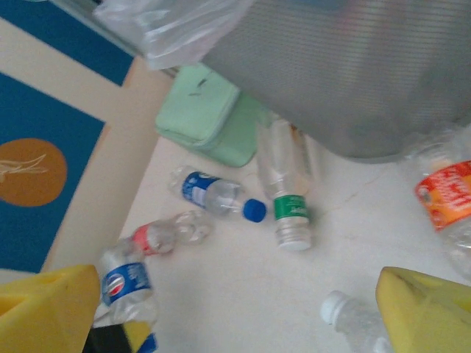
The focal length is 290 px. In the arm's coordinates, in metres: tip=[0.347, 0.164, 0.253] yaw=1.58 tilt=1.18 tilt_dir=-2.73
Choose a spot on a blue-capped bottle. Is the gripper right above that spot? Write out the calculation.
Blue-capped bottle: at (223, 198)
Where the gripper would land: (433, 326)
Error right in the image ≈ -0.211 m
Error up in the image ≈ 0.178 m
Image right, in the arm's axes = (cos(yaw), sin(yaw)) = (cos(1.58), sin(1.58)) = (-0.009, 1.000)
Image up, in the arm's axes = (-sin(yaw), cos(yaw)) = (-1.000, -0.009)
Move = error right × image right + error up × image up = -0.211 × (-0.009, 1.000) + 0.178 × (-1.000, -0.009) = (-0.176, -0.213) m
Goal = tip + move = (0.347, 0.164) + (-0.176, -0.213) = (0.171, -0.049) m
Length of the move = √((-0.176)² + (-0.213)²) = 0.276 m
Lined up (within 0.02 m)? 0.276 ≥ 0.02, so no
